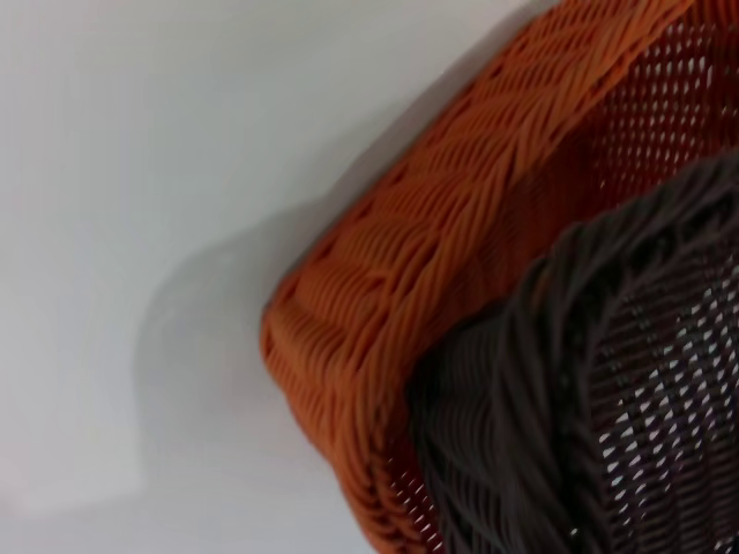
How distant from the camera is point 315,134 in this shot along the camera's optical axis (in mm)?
291

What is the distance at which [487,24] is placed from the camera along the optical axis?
1.102ft

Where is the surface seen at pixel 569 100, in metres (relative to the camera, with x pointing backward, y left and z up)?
(-0.254, -0.069, 0.064)

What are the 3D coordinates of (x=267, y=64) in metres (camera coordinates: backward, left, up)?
(-0.264, 0.041, 0.081)

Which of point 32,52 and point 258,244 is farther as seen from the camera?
point 258,244

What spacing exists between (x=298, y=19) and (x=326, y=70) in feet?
0.080

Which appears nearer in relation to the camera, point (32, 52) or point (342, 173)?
point (32, 52)

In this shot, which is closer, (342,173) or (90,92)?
(90,92)

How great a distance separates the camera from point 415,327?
237 mm

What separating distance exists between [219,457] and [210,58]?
0.178m

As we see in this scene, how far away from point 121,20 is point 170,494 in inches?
7.80

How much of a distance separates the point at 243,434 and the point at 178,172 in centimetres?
13.4

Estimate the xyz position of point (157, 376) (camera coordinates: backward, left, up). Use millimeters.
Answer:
(-284, 89, -40)

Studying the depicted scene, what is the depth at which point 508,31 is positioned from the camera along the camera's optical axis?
34.8cm

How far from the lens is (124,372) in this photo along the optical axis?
27.3 centimetres

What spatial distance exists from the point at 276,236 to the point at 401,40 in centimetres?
10.0

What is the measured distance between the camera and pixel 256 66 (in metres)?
0.262

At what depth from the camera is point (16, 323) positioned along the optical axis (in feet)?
0.785

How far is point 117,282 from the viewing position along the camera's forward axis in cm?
25.8

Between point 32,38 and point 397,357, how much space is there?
0.150 metres

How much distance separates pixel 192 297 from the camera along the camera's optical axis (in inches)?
11.12
